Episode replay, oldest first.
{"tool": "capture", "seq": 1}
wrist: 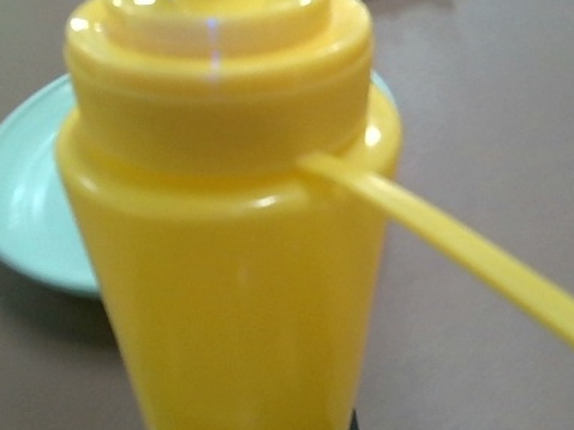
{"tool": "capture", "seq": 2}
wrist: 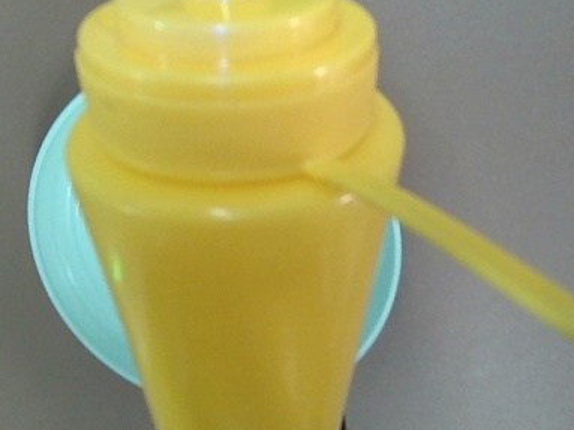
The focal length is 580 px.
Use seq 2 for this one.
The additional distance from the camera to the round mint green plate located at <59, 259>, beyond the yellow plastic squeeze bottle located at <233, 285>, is 25.8 centimeters.
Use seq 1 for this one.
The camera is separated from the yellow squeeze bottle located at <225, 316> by 8.7 centimeters.
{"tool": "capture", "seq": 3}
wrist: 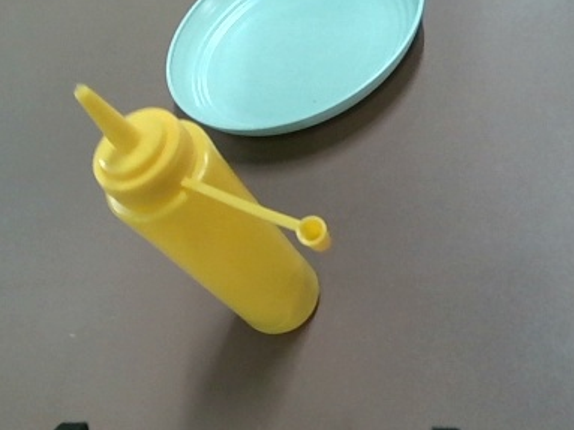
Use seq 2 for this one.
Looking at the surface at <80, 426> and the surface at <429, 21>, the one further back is the surface at <80, 426>.
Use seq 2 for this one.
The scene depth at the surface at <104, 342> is 34.1 centimeters.
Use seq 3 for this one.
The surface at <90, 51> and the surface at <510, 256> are 42.9 centimeters apart.
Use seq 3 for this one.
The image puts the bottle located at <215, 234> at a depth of 23.8 centimeters.
